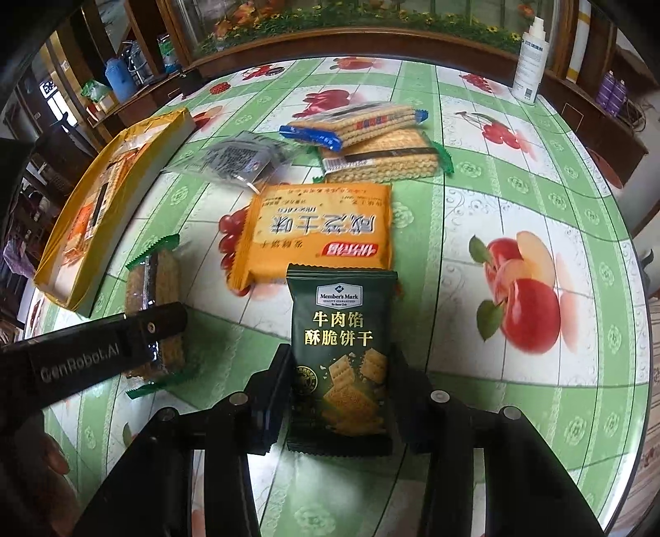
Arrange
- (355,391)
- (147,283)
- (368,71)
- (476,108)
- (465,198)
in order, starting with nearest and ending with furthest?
(355,391) < (147,283) < (465,198) < (476,108) < (368,71)

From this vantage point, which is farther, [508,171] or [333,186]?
[508,171]

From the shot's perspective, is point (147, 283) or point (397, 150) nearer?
point (147, 283)

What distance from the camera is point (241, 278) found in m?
0.141

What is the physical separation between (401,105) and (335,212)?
0.429 ft

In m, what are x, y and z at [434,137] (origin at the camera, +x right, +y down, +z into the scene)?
(0.094, -0.140, 0.200)

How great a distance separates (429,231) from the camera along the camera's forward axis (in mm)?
155

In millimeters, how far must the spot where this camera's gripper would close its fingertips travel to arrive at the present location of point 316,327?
28

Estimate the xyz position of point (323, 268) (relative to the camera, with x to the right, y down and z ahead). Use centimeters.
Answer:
(-0.6, -0.7, 11.8)

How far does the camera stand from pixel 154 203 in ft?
0.681

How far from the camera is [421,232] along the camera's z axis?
156mm

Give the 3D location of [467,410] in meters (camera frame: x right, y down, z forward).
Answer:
(0.041, 0.040, 0.065)

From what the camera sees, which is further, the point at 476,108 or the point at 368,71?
the point at 368,71

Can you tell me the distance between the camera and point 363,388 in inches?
4.02

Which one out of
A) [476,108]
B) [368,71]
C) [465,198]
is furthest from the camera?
[368,71]

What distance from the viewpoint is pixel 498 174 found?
17.4 cm

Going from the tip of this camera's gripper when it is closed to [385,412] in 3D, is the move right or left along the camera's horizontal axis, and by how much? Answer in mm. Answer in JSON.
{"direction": "right", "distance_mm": 20}

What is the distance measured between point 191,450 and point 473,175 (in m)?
0.246

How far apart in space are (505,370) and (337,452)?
0.099 metres

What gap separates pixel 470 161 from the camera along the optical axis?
18.2 centimetres

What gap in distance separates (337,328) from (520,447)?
0.086 meters

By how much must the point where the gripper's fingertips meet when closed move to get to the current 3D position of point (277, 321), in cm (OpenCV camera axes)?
(-3.5, -1.5, 1.1)

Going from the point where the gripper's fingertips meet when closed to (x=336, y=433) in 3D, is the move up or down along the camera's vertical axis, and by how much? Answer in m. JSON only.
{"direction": "down", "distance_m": 0.029}

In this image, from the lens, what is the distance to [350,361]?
106mm

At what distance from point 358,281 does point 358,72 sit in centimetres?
37.2

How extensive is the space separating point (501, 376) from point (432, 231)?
99 millimetres

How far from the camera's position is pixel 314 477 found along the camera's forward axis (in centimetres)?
10.2
